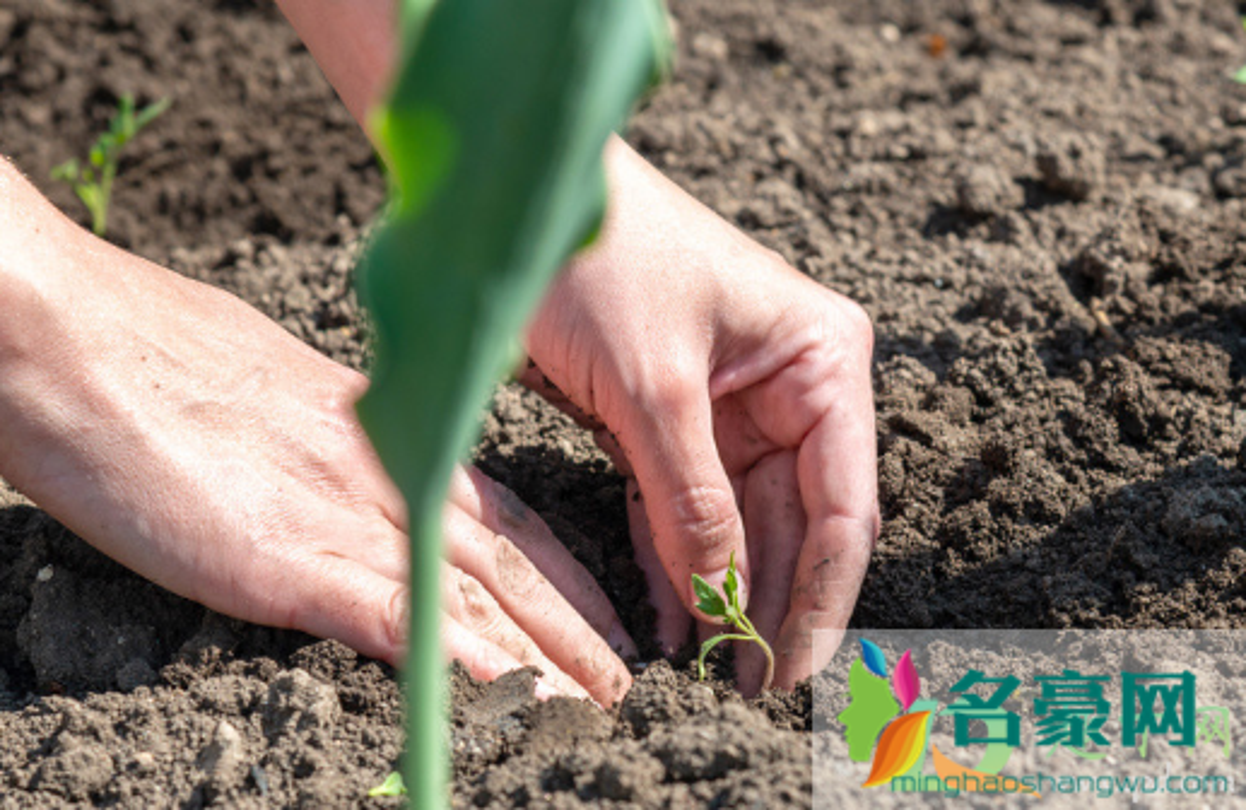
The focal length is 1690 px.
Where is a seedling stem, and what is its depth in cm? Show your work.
Position in the image: (731, 618)
Opposite edges: (695, 574), (762, 690)
Apparent size = √((762 - 695)² + (690 - 574)²) = 134 px
True size ≈ 3.8 cm
Depth = focal length · true size / apparent size = 1690 · 3.8 / 134 = 47.9 cm
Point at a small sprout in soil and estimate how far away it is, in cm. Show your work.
Position in the image: (107, 160)
Opposite edges: (83, 201), (160, 100)
Apparent size = √((160 - 83)² + (201 - 100)²) = 127 px
True size ≈ 5.1 cm
Depth = focal length · true size / apparent size = 1690 · 5.1 / 127 = 67.9 cm
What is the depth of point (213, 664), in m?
0.481
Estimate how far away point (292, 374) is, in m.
0.526
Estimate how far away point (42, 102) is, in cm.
77.3
